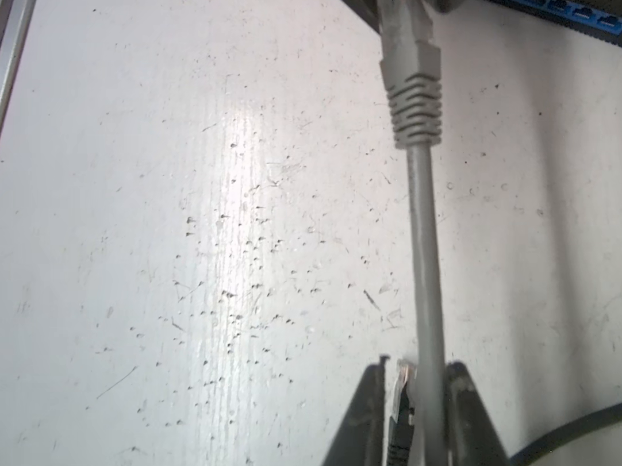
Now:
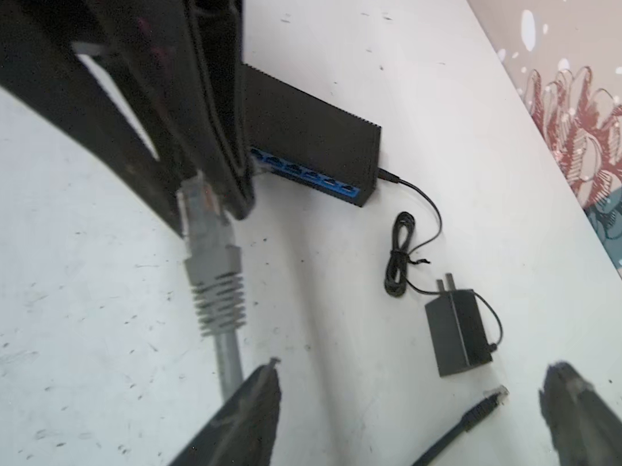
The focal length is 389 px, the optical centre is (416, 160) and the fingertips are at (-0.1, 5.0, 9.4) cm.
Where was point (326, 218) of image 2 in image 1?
[577, 63]
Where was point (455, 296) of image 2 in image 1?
out of view
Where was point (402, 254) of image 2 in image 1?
out of view
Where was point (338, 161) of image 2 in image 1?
out of view
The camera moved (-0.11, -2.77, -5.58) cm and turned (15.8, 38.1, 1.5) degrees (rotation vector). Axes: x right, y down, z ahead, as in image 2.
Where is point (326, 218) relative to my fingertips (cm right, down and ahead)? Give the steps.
Same point in image 1: (577, 63)
Lens distortion: small, but non-square pixels can throw off triangulation
Estimated depth ≈ 29.8 cm
Right of the camera ≈ -6.8 cm
Down from the camera ≈ 4.1 cm
From the fingertips = (right, down, depth) − fingertips = (-6.8, 4.1, 29.8) − (-0.1, 5.0, 9.4) = (-6.7, -0.9, 20.4) cm
Is that point where the fingertips would close? no
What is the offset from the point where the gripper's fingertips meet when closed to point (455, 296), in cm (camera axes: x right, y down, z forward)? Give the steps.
Same point in image 1: out of view, so can't triangulate
Estimated depth ≈ 28.2 cm
Right of the camera ≈ 2.8 cm
Down from the camera ≈ 9.2 cm
From the fingertips = (right, down, depth) − fingertips = (2.8, 9.2, 28.2) − (-0.1, 5.0, 9.4) = (2.9, 4.2, 18.8) cm
Is that point where the fingertips would close? no
